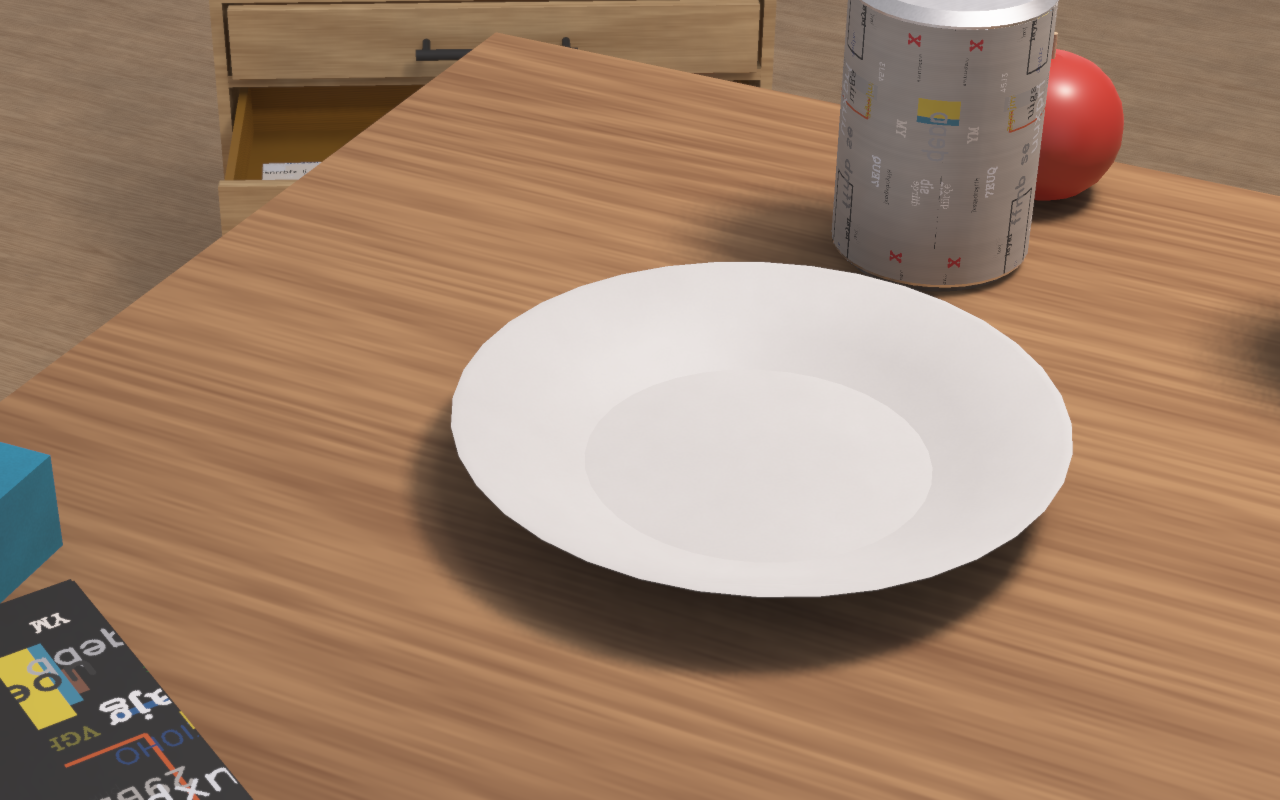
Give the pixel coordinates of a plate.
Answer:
(761, 429)

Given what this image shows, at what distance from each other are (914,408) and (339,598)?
20.7 cm

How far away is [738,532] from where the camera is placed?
28.15 inches

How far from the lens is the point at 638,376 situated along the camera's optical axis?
788 mm

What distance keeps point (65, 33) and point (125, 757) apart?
2.760 metres

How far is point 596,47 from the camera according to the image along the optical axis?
2244mm

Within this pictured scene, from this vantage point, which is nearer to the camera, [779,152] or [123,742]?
[123,742]

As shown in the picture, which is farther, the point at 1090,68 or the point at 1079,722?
the point at 1090,68

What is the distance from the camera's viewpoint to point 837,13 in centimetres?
332.9

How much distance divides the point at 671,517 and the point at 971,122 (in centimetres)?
19.4

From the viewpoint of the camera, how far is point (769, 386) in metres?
0.788

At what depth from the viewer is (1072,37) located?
3271mm

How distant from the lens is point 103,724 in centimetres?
61.8

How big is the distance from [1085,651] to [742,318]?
0.193 m

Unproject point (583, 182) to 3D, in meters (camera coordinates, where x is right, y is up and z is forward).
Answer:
(-0.022, 0.086, 0.923)

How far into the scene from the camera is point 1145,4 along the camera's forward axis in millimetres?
3378

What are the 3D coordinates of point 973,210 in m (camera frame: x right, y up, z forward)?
(0.120, 0.068, 0.832)

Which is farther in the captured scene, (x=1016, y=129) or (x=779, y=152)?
(x=779, y=152)
